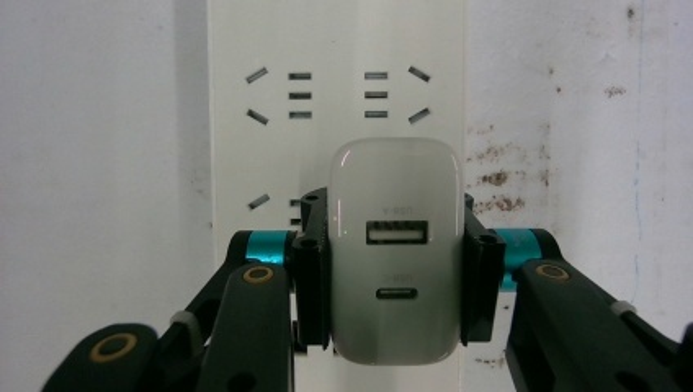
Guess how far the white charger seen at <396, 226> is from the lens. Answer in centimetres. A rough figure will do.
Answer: Approximately 8cm
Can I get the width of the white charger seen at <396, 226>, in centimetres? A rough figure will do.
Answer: Approximately 3cm
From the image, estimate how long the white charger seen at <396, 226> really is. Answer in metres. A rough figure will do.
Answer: Approximately 0.05m
